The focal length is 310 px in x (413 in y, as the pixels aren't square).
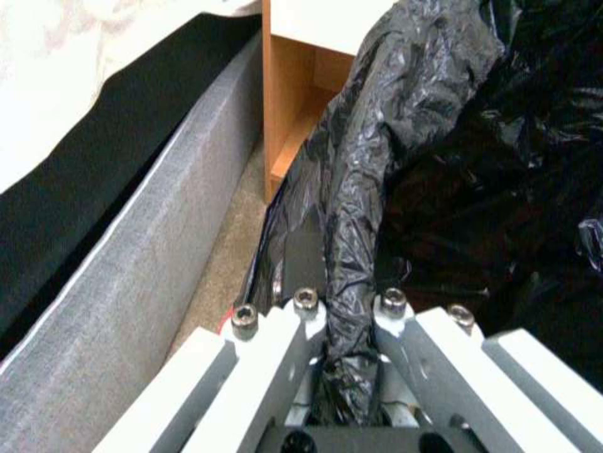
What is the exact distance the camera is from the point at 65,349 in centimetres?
29.6

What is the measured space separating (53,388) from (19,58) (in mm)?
227

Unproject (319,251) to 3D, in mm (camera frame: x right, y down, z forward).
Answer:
(6, 7, 110)

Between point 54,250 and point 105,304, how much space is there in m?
0.063

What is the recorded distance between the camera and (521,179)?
0.182m

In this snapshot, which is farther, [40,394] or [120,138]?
[120,138]

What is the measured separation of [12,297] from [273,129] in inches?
16.48

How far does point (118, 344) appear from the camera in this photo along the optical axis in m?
0.358

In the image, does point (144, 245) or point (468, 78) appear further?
point (144, 245)

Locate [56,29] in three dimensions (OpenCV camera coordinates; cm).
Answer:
(-16.1, -9.6, 19.8)

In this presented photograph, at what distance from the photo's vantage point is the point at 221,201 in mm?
598

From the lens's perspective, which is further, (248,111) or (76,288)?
(248,111)

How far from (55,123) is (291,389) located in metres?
0.241

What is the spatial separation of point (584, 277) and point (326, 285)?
0.610ft

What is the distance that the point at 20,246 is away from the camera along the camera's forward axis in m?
0.273

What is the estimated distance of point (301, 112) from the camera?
760 millimetres

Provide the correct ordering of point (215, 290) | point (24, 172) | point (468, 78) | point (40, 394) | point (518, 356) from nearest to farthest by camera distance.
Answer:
1. point (518, 356)
2. point (468, 78)
3. point (24, 172)
4. point (40, 394)
5. point (215, 290)

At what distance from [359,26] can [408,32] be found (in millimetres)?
320

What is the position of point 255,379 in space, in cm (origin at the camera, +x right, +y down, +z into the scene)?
(-1.1, 2.6, 7.1)

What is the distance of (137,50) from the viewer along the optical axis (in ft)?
0.956

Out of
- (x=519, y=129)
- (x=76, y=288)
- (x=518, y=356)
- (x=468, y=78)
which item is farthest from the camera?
(x=76, y=288)

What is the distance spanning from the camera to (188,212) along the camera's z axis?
1.539ft

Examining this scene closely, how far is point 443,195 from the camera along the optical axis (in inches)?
7.56
